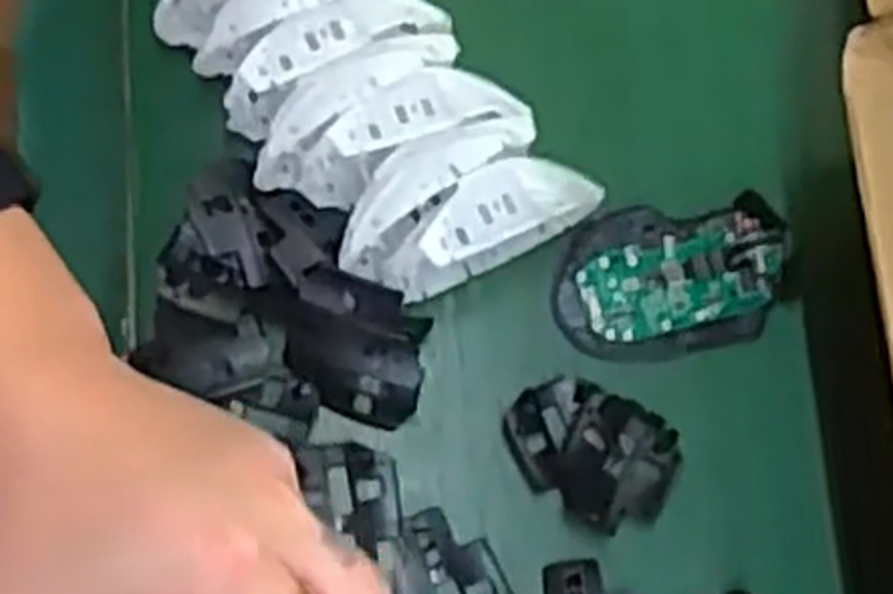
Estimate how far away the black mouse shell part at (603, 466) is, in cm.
59.4
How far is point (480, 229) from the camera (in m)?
0.577
